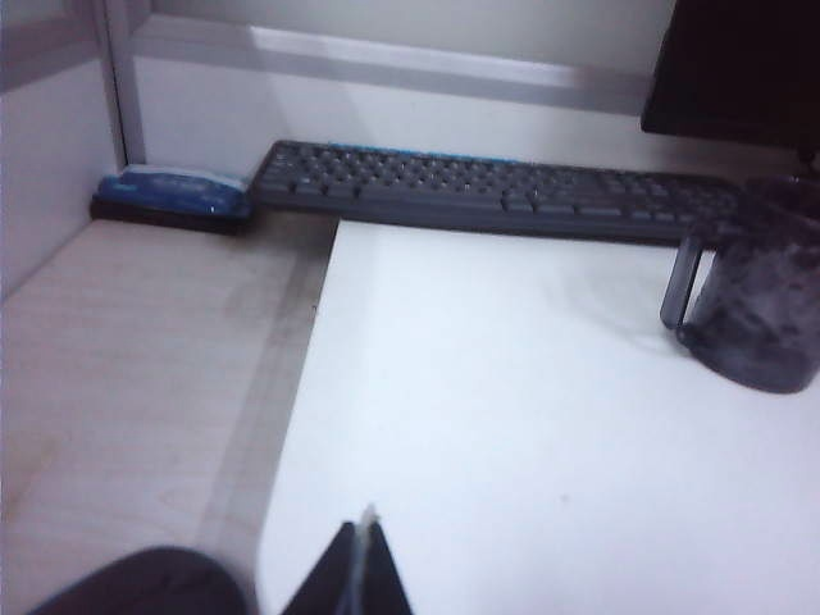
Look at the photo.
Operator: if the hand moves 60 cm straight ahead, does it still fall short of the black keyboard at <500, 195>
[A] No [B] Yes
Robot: [A] No
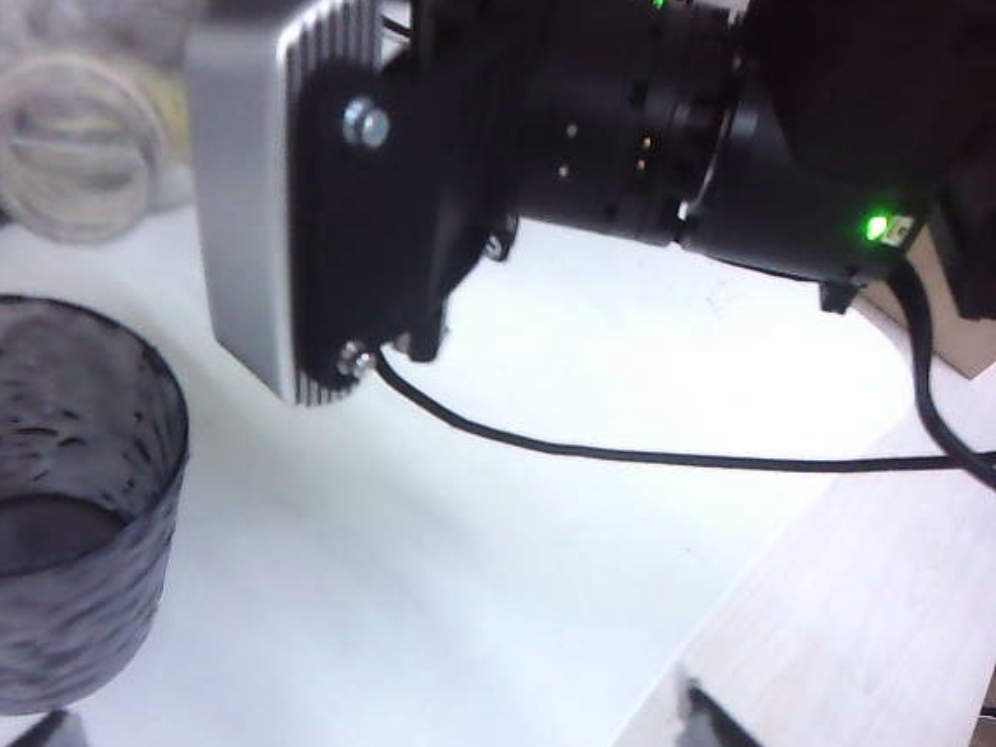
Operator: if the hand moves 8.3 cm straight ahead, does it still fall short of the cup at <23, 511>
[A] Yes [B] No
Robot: [A] Yes
